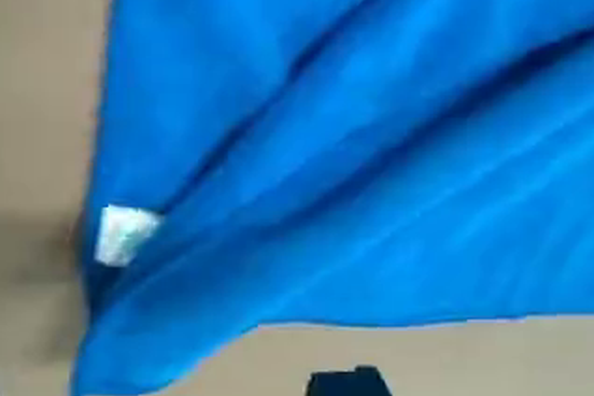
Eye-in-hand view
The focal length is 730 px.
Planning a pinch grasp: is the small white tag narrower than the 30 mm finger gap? Yes
